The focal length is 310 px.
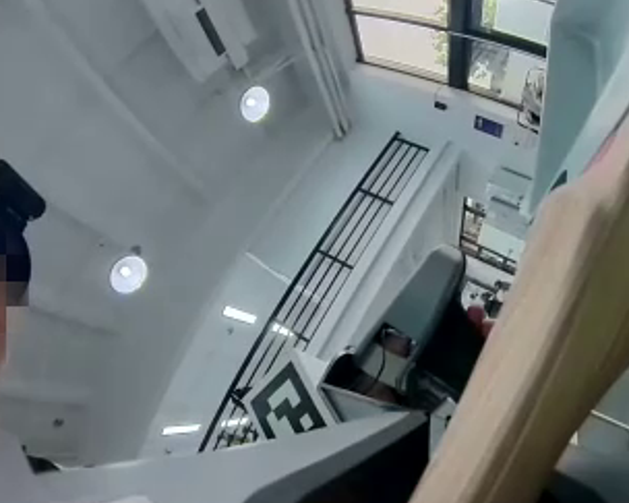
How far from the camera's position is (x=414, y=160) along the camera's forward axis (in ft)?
16.52

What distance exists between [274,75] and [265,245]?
2.91 meters

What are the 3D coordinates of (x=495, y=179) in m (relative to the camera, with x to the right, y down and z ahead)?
(2.746, -1.197, 4.248)

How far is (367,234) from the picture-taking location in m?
4.86

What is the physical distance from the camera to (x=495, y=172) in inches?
168.39

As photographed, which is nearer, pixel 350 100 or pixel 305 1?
pixel 305 1

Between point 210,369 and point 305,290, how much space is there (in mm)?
3464

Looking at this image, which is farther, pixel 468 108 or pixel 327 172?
pixel 327 172

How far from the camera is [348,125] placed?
575.5 centimetres

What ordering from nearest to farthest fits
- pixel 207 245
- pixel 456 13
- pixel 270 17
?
1. pixel 456 13
2. pixel 270 17
3. pixel 207 245

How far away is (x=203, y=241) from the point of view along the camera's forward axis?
5998 millimetres

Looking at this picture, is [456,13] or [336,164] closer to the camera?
[456,13]

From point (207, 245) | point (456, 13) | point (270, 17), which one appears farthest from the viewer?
point (207, 245)

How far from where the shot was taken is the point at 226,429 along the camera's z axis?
632.2 cm

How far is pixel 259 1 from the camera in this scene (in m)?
4.12

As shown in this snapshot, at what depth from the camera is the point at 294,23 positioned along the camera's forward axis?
3984 millimetres

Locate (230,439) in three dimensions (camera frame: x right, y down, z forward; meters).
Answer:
(-1.966, 3.822, 6.265)

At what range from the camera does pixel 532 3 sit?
87.78 inches

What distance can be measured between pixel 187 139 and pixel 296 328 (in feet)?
11.05

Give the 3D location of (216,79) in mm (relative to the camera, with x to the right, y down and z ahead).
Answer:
(-1634, -2572, 4740)

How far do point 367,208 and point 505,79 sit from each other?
2830 millimetres

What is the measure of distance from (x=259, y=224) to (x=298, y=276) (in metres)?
1.43

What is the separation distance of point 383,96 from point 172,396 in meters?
7.04
